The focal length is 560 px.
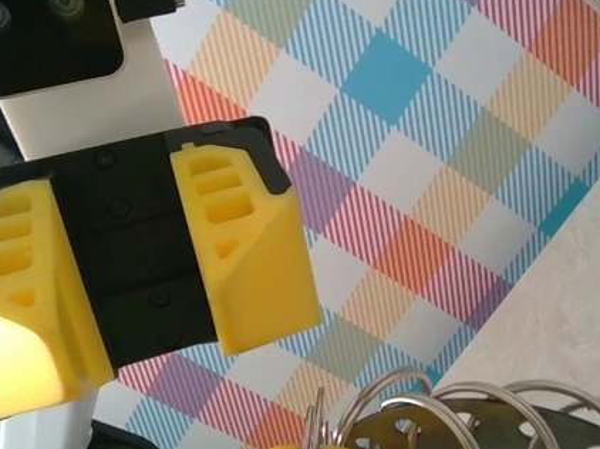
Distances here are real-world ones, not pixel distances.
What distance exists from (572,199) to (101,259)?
0.778 m

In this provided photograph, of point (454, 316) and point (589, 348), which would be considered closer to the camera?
point (589, 348)

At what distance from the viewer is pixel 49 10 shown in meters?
0.147

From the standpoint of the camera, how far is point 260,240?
0.370 feet

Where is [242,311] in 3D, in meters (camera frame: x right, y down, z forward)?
(-0.011, 0.017, 0.106)

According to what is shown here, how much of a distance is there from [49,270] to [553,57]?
0.776 m

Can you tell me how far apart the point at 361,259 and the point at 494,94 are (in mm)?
282

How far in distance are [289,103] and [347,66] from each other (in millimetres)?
87

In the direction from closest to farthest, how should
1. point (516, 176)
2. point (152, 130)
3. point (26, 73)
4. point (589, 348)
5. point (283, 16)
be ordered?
point (26, 73), point (152, 130), point (589, 348), point (283, 16), point (516, 176)

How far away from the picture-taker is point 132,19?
15.8 cm

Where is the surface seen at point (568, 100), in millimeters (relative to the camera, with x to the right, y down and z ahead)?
(361, -167, 762)

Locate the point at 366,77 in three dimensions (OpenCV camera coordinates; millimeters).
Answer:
(85, -188, 732)

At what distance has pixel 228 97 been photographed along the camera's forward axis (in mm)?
725

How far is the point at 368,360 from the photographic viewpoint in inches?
33.02

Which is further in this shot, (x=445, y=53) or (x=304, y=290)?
(x=445, y=53)

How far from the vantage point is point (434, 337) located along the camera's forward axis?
33.00 inches

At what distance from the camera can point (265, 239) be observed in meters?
0.114

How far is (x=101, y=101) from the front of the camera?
0.542ft

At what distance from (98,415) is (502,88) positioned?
0.746 m

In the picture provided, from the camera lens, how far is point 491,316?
838mm

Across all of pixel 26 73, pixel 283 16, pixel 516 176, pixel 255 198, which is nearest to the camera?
pixel 255 198

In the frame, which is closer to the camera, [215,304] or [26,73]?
[215,304]

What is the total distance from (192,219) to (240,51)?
0.631 metres
